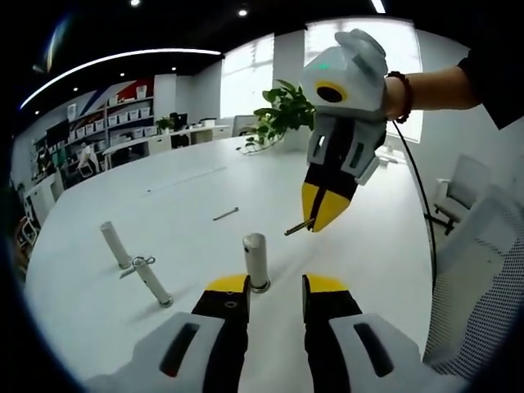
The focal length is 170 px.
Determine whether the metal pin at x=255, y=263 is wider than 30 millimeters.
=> no
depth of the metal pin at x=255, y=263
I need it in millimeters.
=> 144
